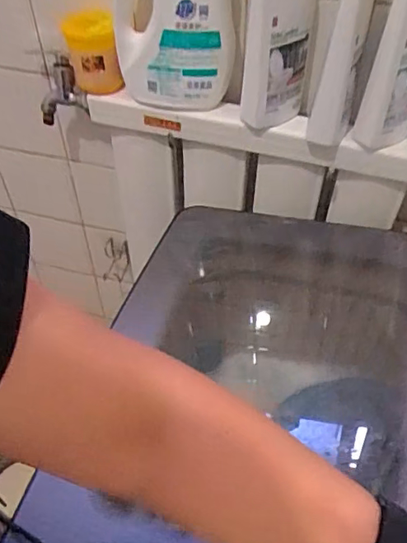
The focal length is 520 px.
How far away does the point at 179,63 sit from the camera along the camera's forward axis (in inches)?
28.85

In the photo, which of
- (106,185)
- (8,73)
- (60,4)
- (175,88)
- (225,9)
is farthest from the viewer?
(106,185)

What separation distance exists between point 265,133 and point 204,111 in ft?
0.32

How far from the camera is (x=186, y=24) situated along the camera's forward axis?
70.2 centimetres

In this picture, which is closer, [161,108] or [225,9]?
[225,9]

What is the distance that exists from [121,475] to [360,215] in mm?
646

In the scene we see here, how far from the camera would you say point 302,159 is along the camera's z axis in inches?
29.98

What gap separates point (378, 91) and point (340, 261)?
216 millimetres

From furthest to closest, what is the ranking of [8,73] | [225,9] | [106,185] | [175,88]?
[106,185] > [8,73] > [175,88] > [225,9]

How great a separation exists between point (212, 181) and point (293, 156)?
173mm

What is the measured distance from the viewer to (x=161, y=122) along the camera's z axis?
0.79 meters

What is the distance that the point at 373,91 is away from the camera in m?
0.65

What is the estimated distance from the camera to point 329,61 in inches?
25.61

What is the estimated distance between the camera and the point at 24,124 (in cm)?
97.7

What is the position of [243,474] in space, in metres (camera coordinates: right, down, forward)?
(0.022, 0.112, 0.276)

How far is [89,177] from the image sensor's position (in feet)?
3.38

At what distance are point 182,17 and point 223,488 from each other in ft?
2.03

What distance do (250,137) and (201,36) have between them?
0.466 ft

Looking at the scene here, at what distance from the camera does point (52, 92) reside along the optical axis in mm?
885

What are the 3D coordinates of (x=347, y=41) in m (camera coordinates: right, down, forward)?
(0.162, -0.256, 0.611)

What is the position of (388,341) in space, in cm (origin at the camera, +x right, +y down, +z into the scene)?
(31.9, 12.1, 88.1)

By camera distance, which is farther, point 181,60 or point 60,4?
point 60,4

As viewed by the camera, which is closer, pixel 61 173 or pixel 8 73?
pixel 8 73
